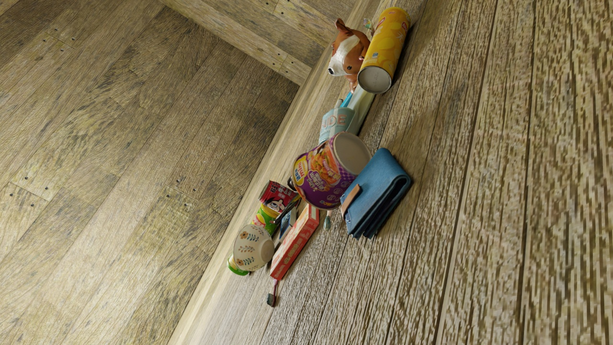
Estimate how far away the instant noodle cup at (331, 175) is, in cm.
71.1
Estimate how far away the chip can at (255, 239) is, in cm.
122.3
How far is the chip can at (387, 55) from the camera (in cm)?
92.3
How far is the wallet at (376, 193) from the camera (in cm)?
59.4
